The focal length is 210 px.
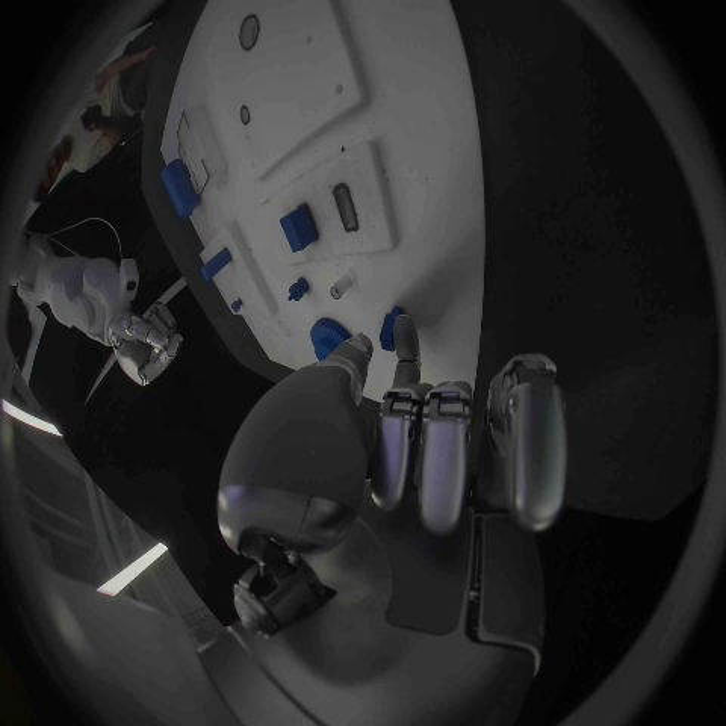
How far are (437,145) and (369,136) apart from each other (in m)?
0.037

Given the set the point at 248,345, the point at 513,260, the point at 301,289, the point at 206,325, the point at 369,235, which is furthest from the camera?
the point at 206,325

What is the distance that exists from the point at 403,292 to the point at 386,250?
0.103ft

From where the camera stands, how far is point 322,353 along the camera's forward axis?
8.76 inches

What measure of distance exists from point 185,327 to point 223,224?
1.480 metres

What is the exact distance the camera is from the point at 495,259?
98mm

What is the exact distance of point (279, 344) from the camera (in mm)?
336

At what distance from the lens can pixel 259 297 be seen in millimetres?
238

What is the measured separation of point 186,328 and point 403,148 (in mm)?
1703

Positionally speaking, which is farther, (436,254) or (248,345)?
(248,345)

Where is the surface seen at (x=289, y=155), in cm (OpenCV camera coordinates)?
(-5.2, -11.3, 10.6)

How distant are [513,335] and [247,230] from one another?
0.854 ft

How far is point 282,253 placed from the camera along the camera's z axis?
170 mm

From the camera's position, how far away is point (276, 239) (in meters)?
0.162

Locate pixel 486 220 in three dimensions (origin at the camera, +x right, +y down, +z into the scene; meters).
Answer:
(0.063, -0.061, 0.088)

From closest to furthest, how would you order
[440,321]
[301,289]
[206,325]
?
[440,321], [301,289], [206,325]

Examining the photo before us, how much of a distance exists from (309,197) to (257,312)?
0.635ft

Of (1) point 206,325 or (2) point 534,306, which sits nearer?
(2) point 534,306

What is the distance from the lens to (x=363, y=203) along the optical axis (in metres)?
0.104

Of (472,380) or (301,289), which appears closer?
(472,380)

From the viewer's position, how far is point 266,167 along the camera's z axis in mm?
115

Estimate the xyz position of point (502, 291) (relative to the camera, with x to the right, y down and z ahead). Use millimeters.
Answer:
(83, -36, 106)

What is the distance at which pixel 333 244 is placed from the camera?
0.136 metres
